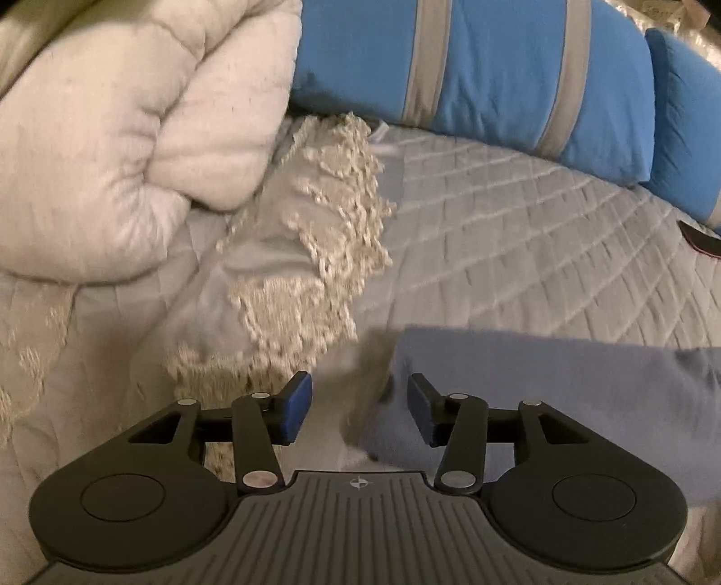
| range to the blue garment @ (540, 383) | 179 millimetres |
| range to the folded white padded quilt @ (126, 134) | 157 millimetres |
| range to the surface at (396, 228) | 297 millimetres |
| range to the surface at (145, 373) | 178 millimetres |
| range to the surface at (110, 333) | 219 millimetres |
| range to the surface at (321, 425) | 182 millimetres |
